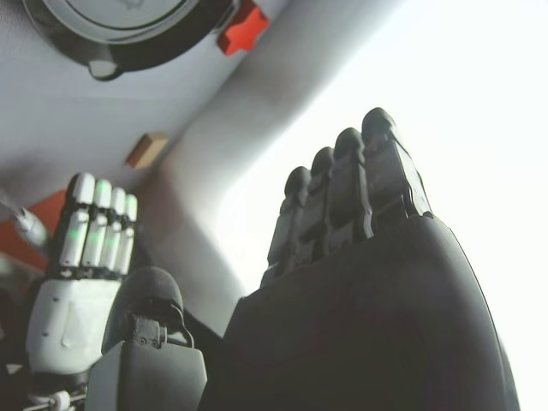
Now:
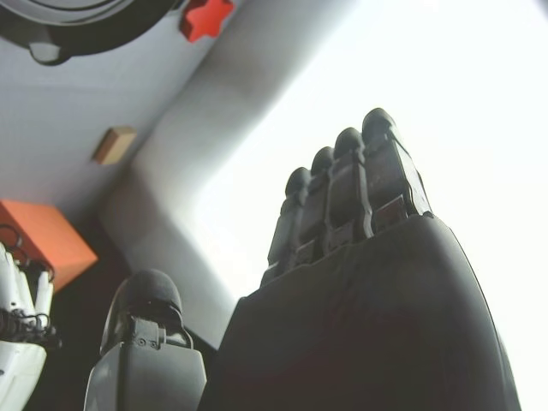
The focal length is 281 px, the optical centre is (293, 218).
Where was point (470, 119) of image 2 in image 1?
[492, 134]
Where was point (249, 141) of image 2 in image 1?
[274, 149]
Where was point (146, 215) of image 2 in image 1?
[171, 215]
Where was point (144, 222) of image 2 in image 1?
[168, 222]
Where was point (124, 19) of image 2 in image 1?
[171, 37]
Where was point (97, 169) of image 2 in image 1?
[129, 171]
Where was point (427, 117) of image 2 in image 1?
[450, 131]
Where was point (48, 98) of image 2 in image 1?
[96, 107]
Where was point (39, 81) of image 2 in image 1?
[91, 93]
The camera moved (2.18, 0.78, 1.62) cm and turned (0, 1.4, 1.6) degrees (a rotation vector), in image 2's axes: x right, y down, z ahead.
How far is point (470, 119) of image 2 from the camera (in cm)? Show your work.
In image 1: (492, 134)
Lens distortion: small
Corrected for the turn = (492, 134) rotated by (0, -1.4, -1.6) degrees = (480, 130)
Parallax in y = 130 − 119 = 11 px
Pixels from centre = 130 − 218 = -88 px
Depth = (focal length × move down − pixels from centre × move ahead) / parallax = (281 × 0.78 − (-88) × 1.62) / 11 = (219.18 − (-142.56)) / 11 = 361.74 / 11 = 32.9 cm
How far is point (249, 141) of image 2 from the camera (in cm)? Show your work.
In image 1: (274, 149)
Lens distortion: small
Corrected for the turn = (274, 149) rotated by (0, -1.4, -1.6) degrees = (265, 150)
Parallax in x = 265 − 249 = 16 px
Pixels from centre = 265 − 293 = -28 px
Depth = (focal length × move right − pixels from centre × move ahead) / parallax = (281 × 2.18 − (-28) × 1.62) / 16 = (612.58 − (-45.36)) / 16 = 657.94 / 16 = 41.1 cm
